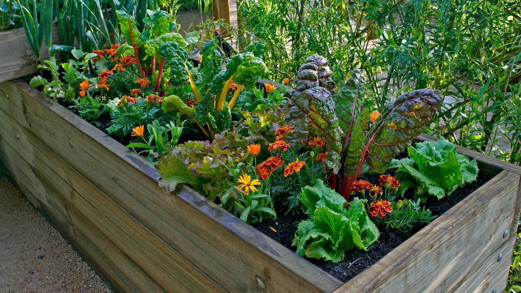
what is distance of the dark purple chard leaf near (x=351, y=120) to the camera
2.31m.

